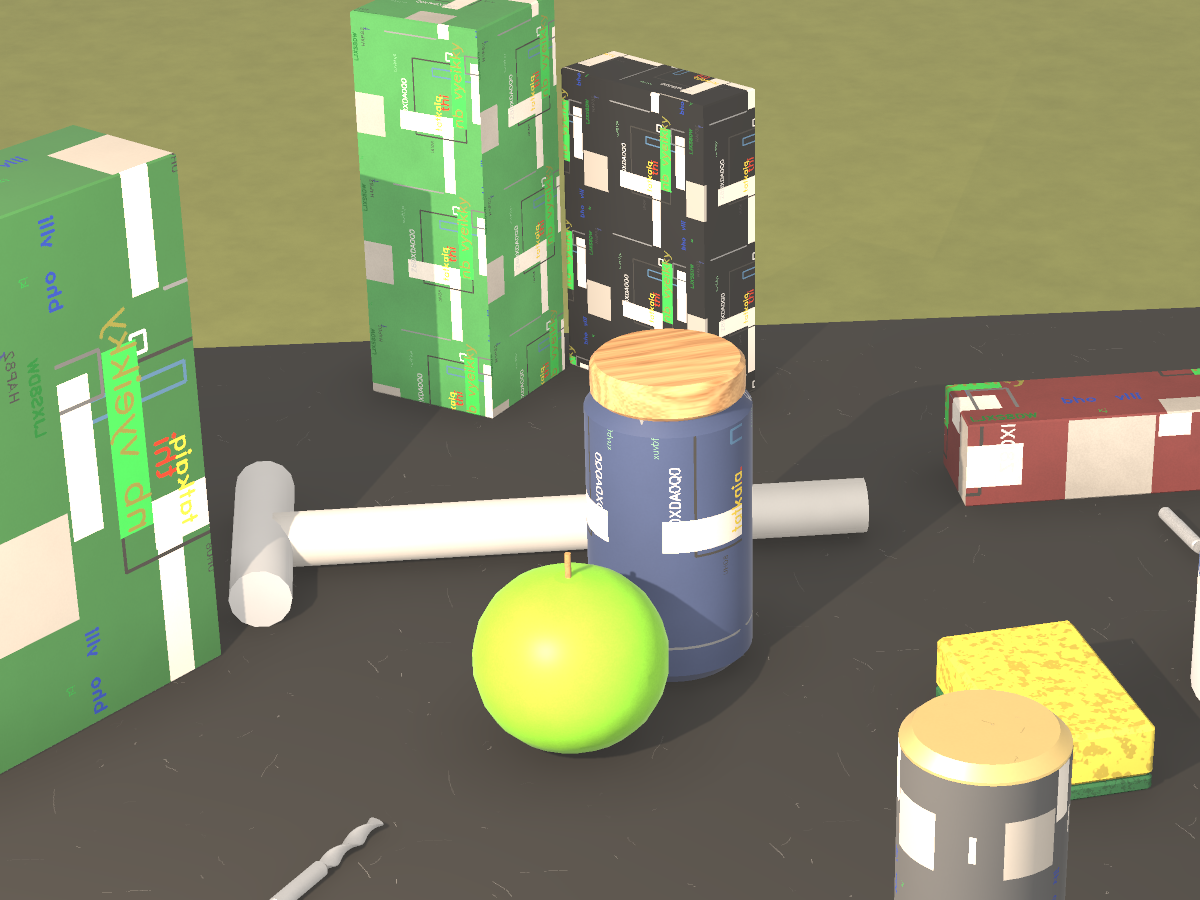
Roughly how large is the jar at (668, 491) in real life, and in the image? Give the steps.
Physical size ≈ 14.3 cm
Edges: (668, 329), (668, 681)
Size in pixels = 681 - 329 = 352 px
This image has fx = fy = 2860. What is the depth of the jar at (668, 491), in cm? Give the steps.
Depth = focal length · physical size / size in pixels = 2860 · 14.3 / 352 = 116.2 cm
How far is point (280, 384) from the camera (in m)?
1.453
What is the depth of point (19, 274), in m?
1.058
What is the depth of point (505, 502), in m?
1.266
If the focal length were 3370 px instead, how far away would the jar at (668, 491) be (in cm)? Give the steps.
Depth = focal length · physical size / size in pixels = 3370 · 14.3 / 352 = 136.9 cm
